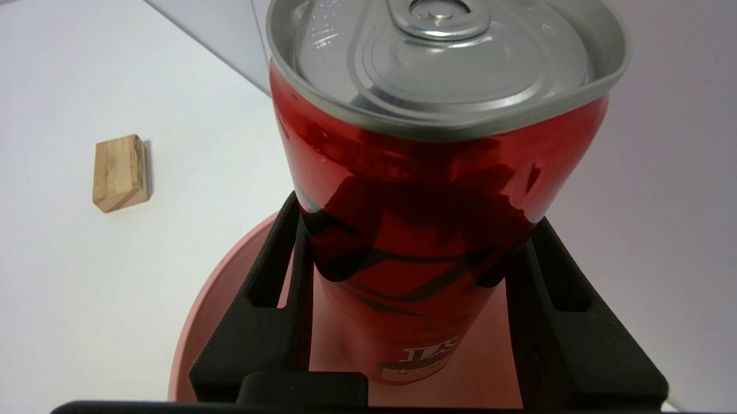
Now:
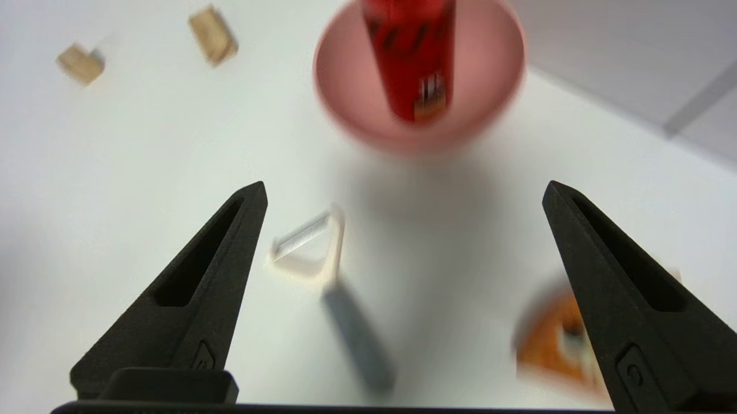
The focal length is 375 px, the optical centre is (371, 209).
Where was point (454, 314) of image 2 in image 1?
out of view
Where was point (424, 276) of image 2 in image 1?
out of view
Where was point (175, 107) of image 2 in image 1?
[15, 266]
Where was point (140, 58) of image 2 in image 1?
[14, 181]
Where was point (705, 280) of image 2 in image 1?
out of view
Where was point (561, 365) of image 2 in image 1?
out of view
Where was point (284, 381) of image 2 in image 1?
out of view
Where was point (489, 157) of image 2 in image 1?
out of view
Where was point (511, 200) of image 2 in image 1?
out of view
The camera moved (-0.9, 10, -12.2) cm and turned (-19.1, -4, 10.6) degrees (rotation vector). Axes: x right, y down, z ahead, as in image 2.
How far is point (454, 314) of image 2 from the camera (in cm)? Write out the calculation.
In image 1: out of view, so can't triangulate
Depth by eye ≈ 28.5 cm
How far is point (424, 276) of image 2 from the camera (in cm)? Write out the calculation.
In image 1: out of view, so can't triangulate
Depth by eye ≈ 29.7 cm
